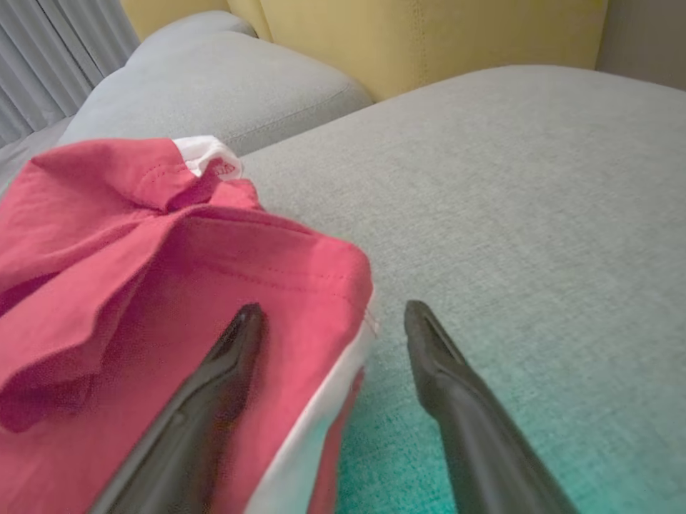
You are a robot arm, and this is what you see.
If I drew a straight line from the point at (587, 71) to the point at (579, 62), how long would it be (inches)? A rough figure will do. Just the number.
10
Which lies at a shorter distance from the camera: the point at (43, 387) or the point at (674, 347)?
point at (43, 387)
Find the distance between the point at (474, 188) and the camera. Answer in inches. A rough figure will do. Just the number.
7
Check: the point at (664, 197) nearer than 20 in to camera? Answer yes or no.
Yes
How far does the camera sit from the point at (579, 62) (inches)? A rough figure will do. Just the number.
20
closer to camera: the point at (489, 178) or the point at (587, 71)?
point at (489, 178)
